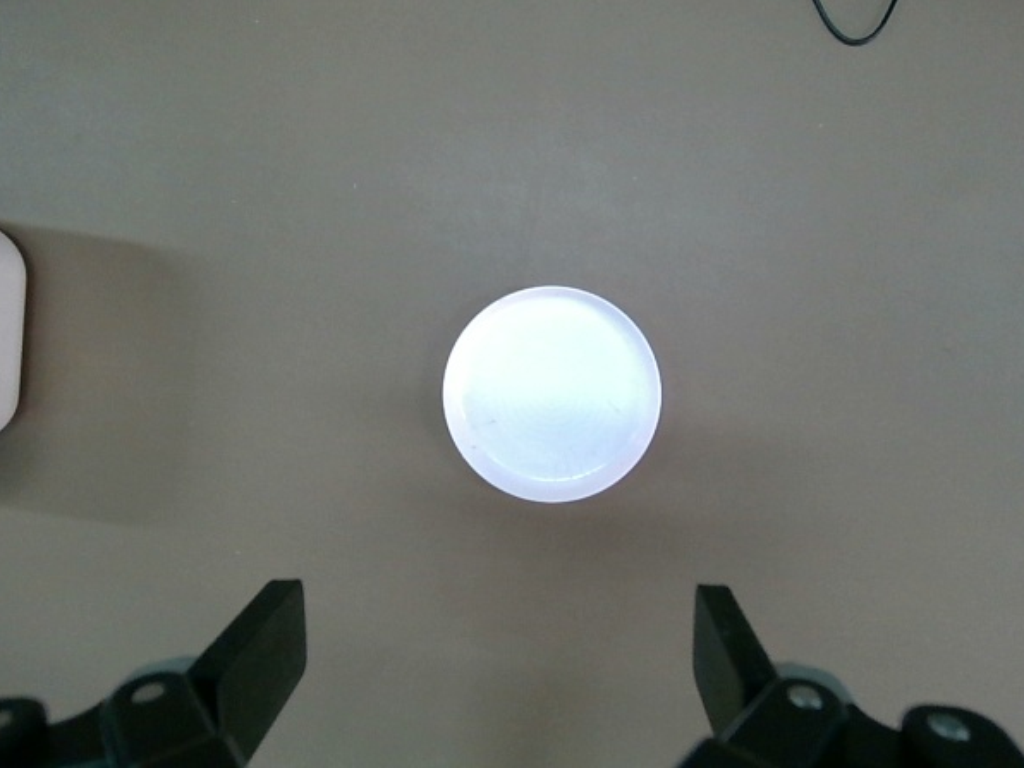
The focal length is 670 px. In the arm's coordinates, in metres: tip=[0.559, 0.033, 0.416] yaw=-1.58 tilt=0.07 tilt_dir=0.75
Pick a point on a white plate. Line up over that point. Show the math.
White plate: pixel (550, 394)
Going straight down, the gripper lands at: (556, 396)
Offset right in the picture ≈ -0.004 m
Offset up in the picture ≈ 0.002 m
Picture right, in the arm's axes = (cos(yaw), sin(yaw)) = (cos(-1.58), sin(-1.58)) = (-0.009, -1.000)
Picture up, in the arm's axes = (-sin(yaw), cos(yaw)) = (1.000, -0.009)
Move = offset right × picture right + offset up × picture up = -0.004 × (-0.009, -1.000) + 0.002 × (1.000, -0.009) = (0.002, 0.004) m
New position = tip + move = (0.559, 0.033) + (0.002, 0.004) = (0.561, 0.037) m
Distance to move = √(0.002² + 0.004²) = 0.004 m
Lined up before moving (within 0.02 m)? 0.004 < 0.02, so yes
